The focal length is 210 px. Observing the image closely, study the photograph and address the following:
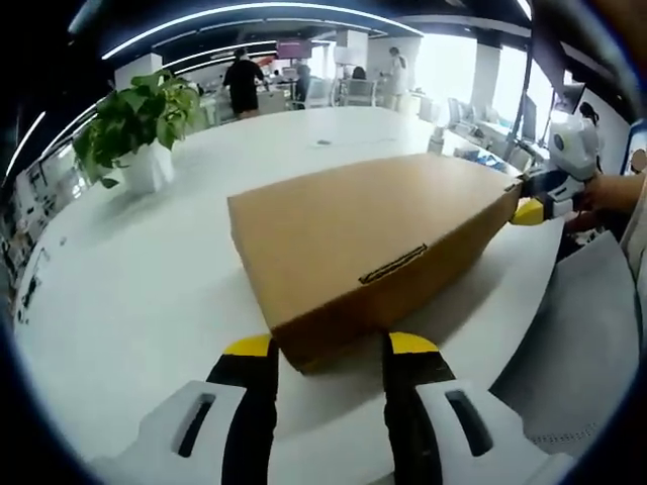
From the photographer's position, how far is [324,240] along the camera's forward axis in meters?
0.110

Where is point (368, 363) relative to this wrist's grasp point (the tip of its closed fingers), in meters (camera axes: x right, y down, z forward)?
(0.035, 0.058, 0.041)

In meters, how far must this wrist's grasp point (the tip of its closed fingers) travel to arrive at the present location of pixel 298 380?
0.078

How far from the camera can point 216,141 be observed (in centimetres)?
61.4

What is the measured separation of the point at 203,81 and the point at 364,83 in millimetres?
4707

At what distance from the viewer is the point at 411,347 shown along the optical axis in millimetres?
85

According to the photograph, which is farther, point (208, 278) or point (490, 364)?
point (208, 278)

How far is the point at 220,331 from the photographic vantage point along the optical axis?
0.178 metres

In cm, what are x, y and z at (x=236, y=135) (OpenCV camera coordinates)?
(-34.1, -37.5, 64.3)

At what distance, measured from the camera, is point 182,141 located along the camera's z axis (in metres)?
0.695

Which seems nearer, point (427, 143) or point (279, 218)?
point (279, 218)

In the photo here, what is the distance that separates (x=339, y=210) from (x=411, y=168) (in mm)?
119

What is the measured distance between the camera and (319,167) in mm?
429

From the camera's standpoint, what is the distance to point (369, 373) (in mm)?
158

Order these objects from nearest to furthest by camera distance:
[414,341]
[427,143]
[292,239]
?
[414,341] → [292,239] → [427,143]

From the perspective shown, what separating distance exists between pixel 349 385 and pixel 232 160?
0.534m

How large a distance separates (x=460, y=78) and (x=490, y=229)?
540.2 cm

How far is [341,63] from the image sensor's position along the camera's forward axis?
264.2 centimetres

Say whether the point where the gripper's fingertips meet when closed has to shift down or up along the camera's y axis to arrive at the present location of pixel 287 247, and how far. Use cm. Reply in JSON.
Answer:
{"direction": "up", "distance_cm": 4.7}

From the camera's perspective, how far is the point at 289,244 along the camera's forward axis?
0.111 m

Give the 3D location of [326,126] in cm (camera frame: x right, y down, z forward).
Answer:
(-2.0, -40.5, 68.4)

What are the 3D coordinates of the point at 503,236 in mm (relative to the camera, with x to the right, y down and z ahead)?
(306, -7, 289)

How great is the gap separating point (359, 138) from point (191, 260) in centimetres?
54.7

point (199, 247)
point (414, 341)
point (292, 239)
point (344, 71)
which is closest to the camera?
point (414, 341)

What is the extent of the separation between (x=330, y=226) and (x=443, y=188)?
11.0 cm

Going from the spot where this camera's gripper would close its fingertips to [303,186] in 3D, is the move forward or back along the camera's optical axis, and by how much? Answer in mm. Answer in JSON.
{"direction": "forward", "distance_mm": 48}
